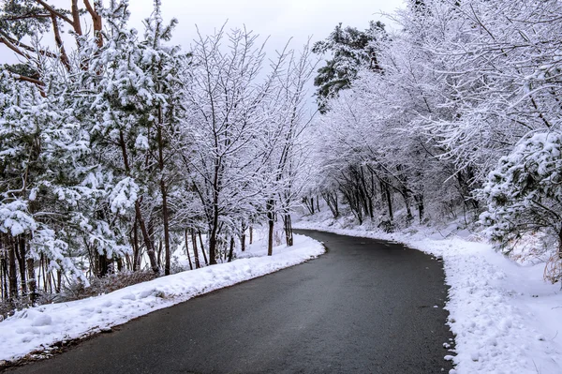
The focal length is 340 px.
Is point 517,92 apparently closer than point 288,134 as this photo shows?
Yes

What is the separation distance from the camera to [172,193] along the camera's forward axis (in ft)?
33.6

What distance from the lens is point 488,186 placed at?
537 centimetres

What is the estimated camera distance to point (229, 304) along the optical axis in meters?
6.28

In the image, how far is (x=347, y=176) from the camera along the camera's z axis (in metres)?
31.1

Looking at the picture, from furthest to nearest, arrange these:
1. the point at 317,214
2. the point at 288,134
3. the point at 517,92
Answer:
the point at 317,214 > the point at 288,134 > the point at 517,92

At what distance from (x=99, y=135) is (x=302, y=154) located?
31.9 ft

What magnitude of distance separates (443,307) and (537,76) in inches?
149

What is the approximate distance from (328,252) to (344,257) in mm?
2022

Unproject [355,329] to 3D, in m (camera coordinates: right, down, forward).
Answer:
(1.06, 2.02, 4.84)

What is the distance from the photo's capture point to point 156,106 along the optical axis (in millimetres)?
8570

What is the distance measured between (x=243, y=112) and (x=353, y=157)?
15.4 metres

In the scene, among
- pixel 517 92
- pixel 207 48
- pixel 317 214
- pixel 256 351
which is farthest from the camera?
pixel 317 214

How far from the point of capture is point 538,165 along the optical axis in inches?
178

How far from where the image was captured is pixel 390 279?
8.31 metres

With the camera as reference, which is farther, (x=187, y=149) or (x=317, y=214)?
(x=317, y=214)

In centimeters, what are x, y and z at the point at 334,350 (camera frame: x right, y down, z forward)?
(65, 197, 413)

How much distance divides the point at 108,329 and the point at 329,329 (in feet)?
10.3

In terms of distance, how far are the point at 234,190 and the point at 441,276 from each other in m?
6.36

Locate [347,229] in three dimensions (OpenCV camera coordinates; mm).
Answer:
(6004, 3779, 30594)

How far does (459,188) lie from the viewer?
57.3ft

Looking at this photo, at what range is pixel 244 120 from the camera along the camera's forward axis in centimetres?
1048
